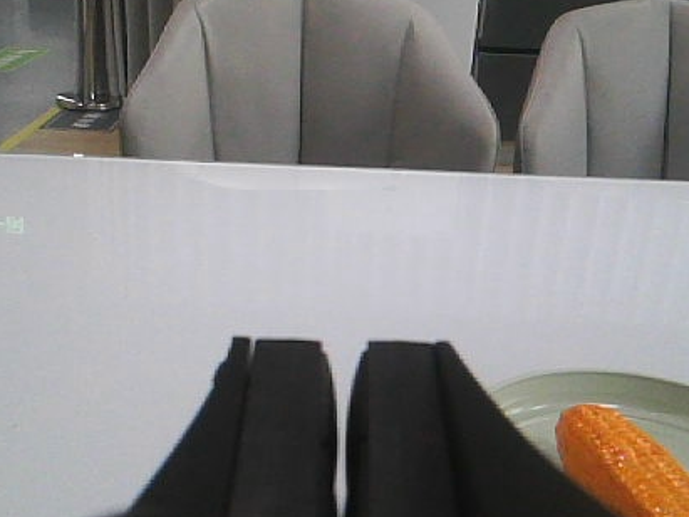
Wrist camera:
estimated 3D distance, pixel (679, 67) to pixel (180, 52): 710 mm
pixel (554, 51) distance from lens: 1145 mm
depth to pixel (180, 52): 1054 mm
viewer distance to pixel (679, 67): 1182 mm
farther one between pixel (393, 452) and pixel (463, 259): pixel (463, 259)
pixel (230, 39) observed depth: 1092 mm
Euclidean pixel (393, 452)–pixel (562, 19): 1192 mm
